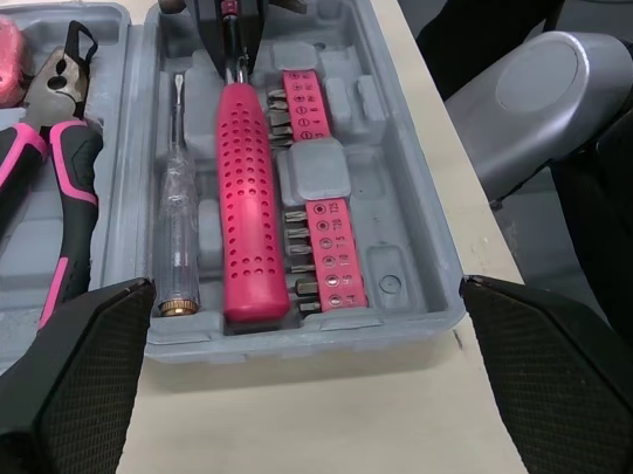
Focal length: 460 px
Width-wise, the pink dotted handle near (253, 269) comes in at 0.8in.
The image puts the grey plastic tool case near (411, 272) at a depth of 7.0in.
